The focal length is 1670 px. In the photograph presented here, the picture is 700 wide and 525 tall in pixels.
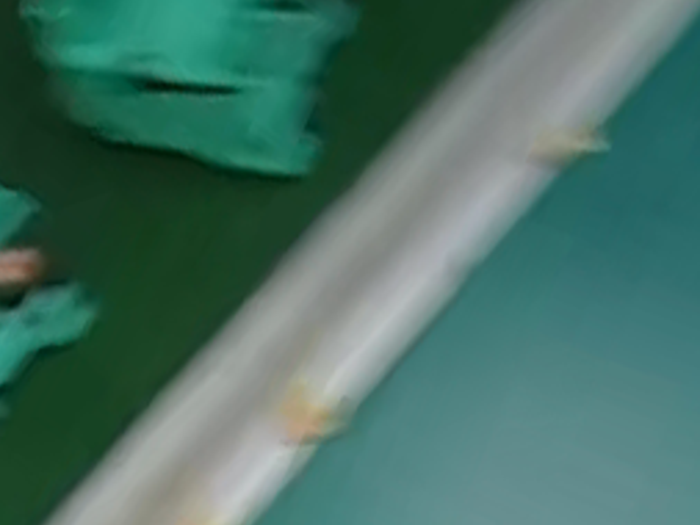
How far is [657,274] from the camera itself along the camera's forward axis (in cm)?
57.9

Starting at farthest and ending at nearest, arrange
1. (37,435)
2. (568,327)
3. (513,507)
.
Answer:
(513,507) → (568,327) → (37,435)

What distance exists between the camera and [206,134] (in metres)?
0.483

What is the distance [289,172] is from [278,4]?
5.5cm

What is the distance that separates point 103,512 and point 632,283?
0.759ft

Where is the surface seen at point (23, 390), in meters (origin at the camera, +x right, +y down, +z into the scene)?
(-0.090, 0.036, 0.453)

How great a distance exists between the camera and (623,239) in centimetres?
55.8

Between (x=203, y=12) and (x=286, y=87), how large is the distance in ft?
0.110

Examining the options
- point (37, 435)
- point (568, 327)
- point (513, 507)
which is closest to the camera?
point (37, 435)

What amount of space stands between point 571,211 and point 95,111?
152mm

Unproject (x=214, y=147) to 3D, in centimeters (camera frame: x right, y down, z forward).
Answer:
(-4.0, -3.4, 48.9)

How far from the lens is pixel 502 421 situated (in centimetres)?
62.9

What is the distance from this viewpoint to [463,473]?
2.101 ft

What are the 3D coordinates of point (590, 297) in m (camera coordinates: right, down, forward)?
(0.082, 0.012, 0.585)

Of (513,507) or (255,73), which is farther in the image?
(513,507)

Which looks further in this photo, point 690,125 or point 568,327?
point 568,327

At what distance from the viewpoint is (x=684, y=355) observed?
24.29 inches

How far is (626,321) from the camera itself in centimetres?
60.1

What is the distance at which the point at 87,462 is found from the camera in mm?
459

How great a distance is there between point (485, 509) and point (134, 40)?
272 millimetres

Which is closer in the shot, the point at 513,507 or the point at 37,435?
the point at 37,435

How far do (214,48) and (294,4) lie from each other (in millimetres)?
36

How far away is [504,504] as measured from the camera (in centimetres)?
66.9
